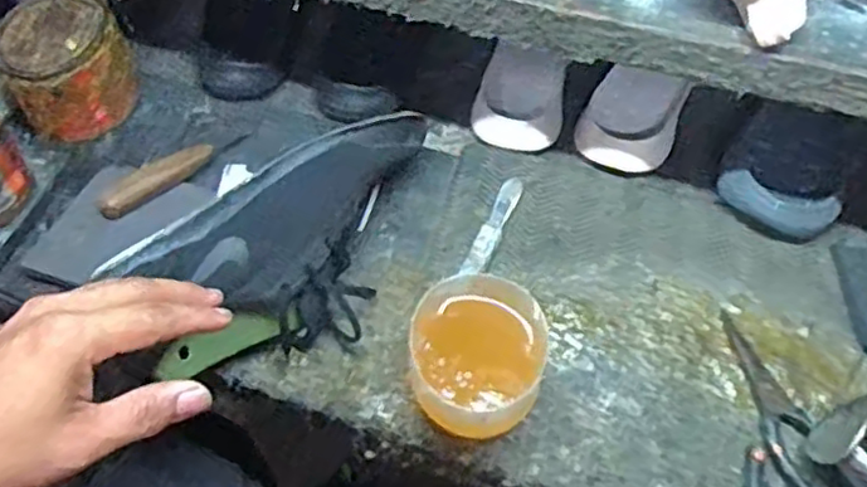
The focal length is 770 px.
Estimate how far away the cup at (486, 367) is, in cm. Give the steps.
Endpoints: (477, 274), (477, 441)
Real span ≈ 11.3 cm
Span in the image = 441 − 274 = 167 px
Distance = focal length × real span / span in the image = 770 × 11.3 / 167 = 52.1 cm
